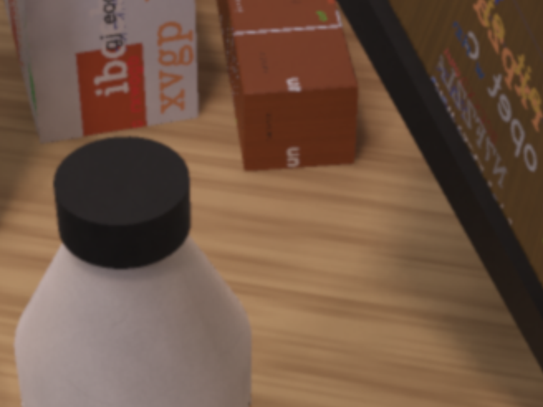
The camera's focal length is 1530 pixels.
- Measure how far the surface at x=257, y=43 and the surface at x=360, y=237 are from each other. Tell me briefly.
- ~3.4 in
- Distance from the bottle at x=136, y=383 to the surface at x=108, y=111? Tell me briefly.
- Roughly 10.6 in in a straight line.
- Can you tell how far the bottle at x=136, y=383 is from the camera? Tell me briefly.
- The bottle at x=136, y=383 sits about 13.4 in away.
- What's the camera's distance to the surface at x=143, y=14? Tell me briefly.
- It's about 22.5 in away.
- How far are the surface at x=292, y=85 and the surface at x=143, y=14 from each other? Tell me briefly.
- roughly 2.5 in
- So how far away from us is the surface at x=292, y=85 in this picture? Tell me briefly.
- It's roughly 22.2 in from the lens.
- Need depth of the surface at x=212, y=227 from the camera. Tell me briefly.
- The camera is 22.2 in from the surface at x=212, y=227.
